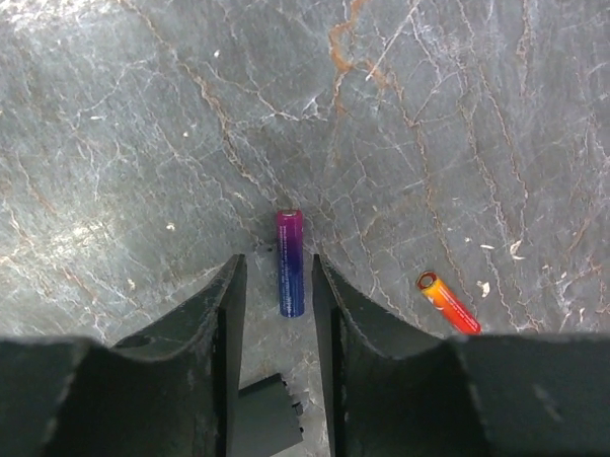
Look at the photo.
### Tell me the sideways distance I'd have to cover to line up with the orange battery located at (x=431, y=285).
6.8 cm to the right to line up with the orange battery located at (x=431, y=285).

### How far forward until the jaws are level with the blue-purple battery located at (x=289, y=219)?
About 1.5 cm along the axis.

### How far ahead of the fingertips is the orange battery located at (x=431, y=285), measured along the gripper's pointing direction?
0.6 cm from the fingertips.

